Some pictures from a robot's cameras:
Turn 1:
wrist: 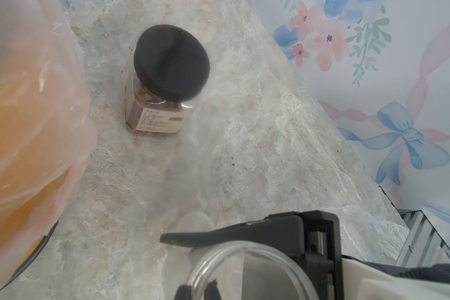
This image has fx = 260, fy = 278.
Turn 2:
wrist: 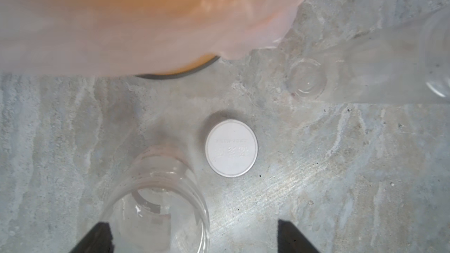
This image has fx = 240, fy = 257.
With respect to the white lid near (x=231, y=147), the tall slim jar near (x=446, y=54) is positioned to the right in the frame.
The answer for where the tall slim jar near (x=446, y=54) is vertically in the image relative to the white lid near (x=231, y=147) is up.
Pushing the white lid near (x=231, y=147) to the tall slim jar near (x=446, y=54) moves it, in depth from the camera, closer
